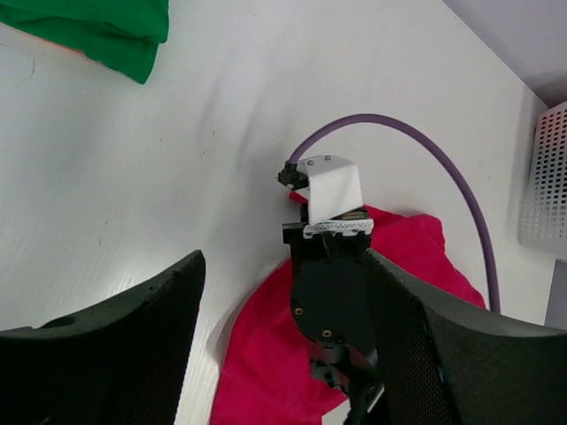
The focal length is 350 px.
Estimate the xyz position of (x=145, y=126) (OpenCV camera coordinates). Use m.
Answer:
(-0.139, -0.088, 0.347)

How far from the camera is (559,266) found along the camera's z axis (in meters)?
0.75

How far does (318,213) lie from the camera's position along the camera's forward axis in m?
0.28

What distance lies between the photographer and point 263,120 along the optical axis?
406 millimetres

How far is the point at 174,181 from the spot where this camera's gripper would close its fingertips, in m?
0.24

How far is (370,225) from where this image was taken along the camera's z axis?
28.8cm

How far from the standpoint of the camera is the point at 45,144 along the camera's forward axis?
0.31m

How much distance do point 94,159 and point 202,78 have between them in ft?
0.46

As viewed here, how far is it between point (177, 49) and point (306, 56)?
16.1 centimetres

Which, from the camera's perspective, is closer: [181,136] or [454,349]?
[454,349]

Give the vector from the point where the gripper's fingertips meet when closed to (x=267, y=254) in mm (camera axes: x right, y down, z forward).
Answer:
(-18, 31, 258)

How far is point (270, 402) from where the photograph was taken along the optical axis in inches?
15.39

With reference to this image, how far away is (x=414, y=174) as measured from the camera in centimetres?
52.4

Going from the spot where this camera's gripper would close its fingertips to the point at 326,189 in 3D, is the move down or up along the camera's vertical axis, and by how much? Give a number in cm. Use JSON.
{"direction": "up", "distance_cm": 3.7}

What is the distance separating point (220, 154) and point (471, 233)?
18.30 inches

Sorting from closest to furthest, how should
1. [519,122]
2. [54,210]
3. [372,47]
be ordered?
[54,210], [372,47], [519,122]

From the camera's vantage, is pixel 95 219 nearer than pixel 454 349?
No

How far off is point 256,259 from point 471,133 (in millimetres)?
455

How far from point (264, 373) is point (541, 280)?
666 mm

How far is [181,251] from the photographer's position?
14.29 inches

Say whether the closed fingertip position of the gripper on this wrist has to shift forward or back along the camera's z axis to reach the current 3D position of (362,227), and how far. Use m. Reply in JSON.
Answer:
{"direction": "forward", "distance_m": 0.138}

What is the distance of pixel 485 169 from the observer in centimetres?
61.9

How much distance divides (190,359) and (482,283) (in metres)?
0.52

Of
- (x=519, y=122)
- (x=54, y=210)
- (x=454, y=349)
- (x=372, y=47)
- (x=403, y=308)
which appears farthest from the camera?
(x=519, y=122)

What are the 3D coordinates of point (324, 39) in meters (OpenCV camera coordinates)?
(0.054, -0.228, 0.448)

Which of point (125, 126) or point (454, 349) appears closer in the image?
point (454, 349)

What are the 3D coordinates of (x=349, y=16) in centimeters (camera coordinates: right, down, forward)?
(9.1, -27.0, 46.8)
